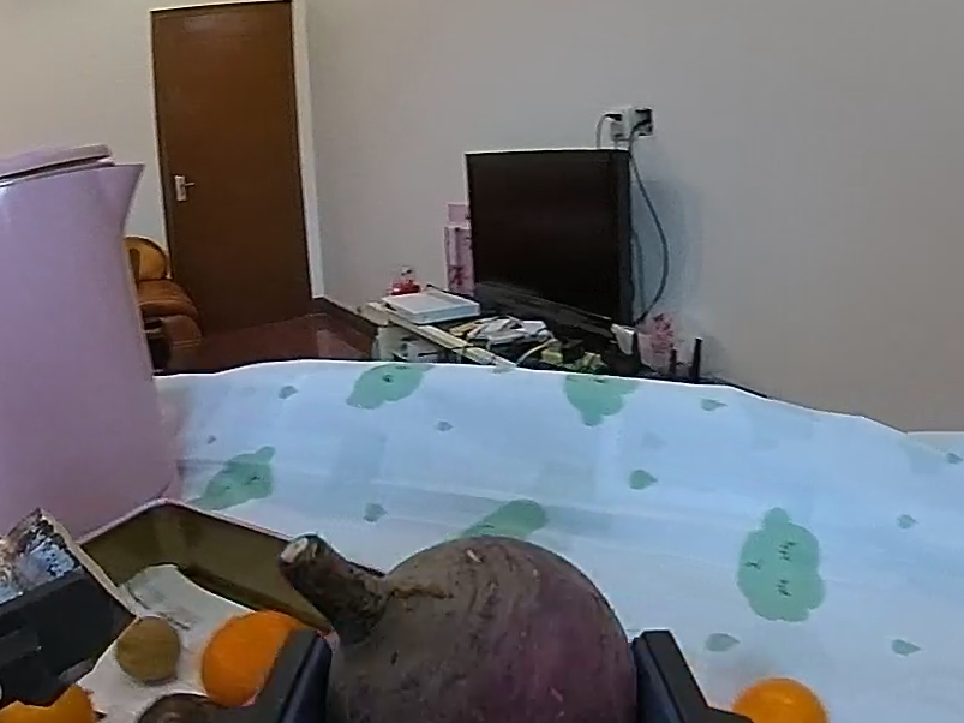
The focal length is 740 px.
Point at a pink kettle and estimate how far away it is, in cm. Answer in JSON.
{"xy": [55, 424], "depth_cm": 36.1}
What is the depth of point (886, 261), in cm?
121.5
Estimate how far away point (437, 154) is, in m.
2.712
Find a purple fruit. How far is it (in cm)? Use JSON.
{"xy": [482, 689], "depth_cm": 9.2}
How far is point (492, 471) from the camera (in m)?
0.408
